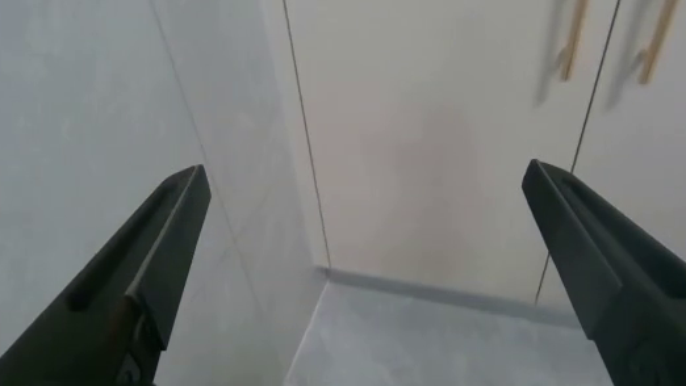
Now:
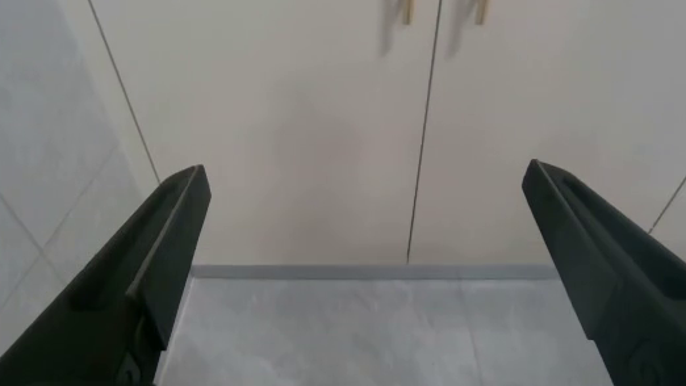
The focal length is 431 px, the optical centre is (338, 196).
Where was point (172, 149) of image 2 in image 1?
[334, 168]
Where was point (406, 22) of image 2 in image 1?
[564, 79]
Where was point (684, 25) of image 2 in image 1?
out of view
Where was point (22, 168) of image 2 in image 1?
[232, 175]
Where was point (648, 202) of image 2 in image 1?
out of view
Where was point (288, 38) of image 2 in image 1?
[449, 85]
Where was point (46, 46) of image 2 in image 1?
[258, 83]
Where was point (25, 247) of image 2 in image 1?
[225, 234]
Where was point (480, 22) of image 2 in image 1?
[643, 82]
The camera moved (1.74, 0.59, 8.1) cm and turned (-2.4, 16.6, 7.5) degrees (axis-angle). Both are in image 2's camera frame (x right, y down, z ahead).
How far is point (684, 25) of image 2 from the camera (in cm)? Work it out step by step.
In image 1: out of view, so can't triangulate
Depth by eye ≈ 51.0 cm
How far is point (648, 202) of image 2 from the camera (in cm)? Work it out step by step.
In image 1: out of view, so can't triangulate
Depth by eye ≈ 70.8 cm
